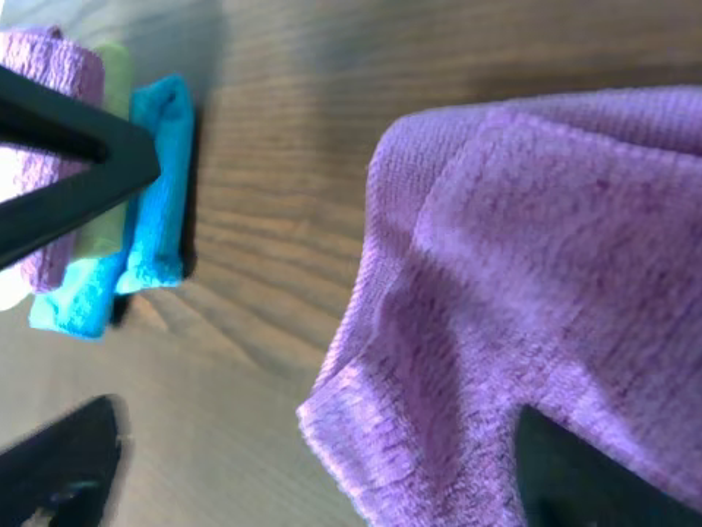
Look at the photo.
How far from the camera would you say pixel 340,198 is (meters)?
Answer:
0.201
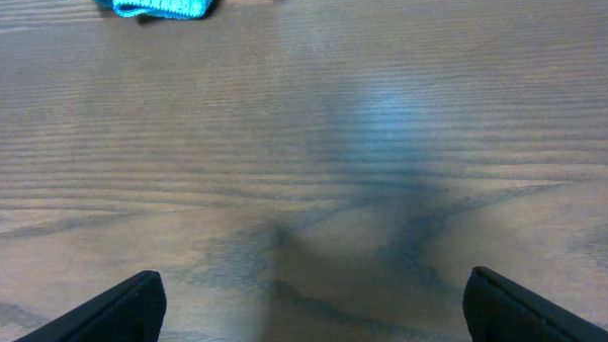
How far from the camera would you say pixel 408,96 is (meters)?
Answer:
0.221
